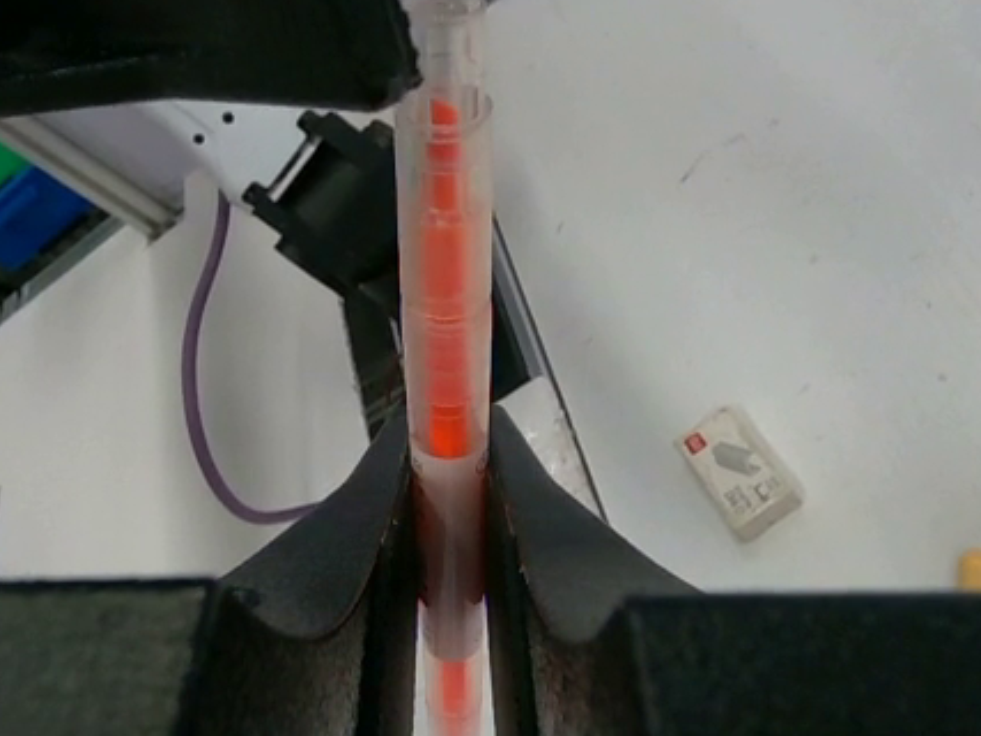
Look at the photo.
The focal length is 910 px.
Moving the white eraser at 747,477 over to the orange highlighter at 446,182 requires a horizontal shift in the frame to the left.
Toward the white eraser at 747,477, the orange highlighter at 446,182 must move in the image in this vertical direction: down.
toward the white eraser at 747,477, the camera-relative depth direction for the orange highlighter at 446,182: farther
